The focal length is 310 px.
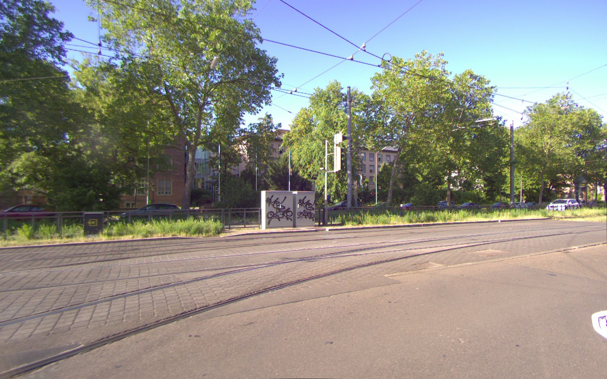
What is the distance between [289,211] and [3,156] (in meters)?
31.2

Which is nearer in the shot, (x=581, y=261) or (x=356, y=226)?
(x=581, y=261)

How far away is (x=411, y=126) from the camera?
39.3 m

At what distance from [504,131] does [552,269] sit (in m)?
45.7

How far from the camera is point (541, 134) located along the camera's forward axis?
187 ft

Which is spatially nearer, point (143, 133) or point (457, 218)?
point (457, 218)

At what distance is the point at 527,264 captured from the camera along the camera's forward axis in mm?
6854

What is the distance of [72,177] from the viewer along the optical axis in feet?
61.5

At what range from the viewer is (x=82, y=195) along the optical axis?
1763cm

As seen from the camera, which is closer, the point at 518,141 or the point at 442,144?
the point at 442,144

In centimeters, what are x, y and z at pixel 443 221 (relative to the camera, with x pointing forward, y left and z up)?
(1768, -779, -164)

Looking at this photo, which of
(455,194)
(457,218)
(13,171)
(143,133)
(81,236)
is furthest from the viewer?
(455,194)

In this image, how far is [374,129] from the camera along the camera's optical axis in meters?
36.2

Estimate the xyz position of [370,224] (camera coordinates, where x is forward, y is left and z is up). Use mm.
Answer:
(15341, -3216, -1532)

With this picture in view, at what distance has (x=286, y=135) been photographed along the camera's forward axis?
235 feet

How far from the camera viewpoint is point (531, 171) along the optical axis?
5276 cm

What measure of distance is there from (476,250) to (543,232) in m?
6.78

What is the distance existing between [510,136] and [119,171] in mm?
48576

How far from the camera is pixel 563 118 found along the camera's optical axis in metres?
43.6

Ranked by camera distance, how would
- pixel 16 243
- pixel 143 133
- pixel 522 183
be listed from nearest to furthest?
pixel 16 243 < pixel 143 133 < pixel 522 183

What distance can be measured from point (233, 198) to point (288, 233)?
11420 millimetres

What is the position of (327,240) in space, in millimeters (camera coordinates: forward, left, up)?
(10310, -711, -1550)

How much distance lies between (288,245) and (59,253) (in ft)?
19.6
